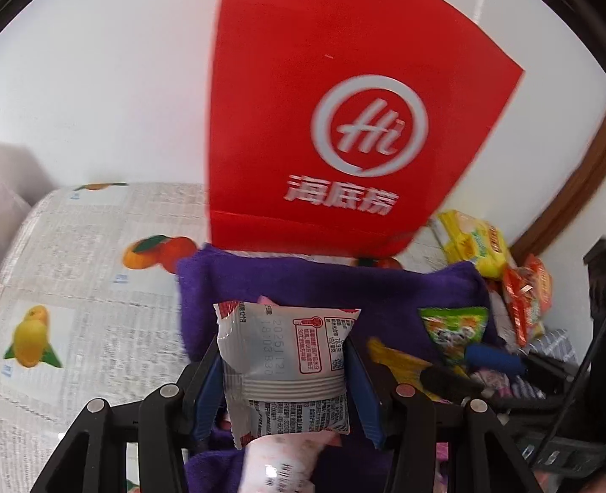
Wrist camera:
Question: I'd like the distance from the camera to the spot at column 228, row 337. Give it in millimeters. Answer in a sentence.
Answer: I'd estimate 92 millimetres.

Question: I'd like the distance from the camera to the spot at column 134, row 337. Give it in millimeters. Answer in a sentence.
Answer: I'd estimate 173 millimetres.

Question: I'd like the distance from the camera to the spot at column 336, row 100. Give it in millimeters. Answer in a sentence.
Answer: I'd estimate 149 millimetres.

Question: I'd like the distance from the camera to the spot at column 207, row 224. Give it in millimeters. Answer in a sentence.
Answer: I'd estimate 279 millimetres.

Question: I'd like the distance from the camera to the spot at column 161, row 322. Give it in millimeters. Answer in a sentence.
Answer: I'd estimate 190 millimetres.

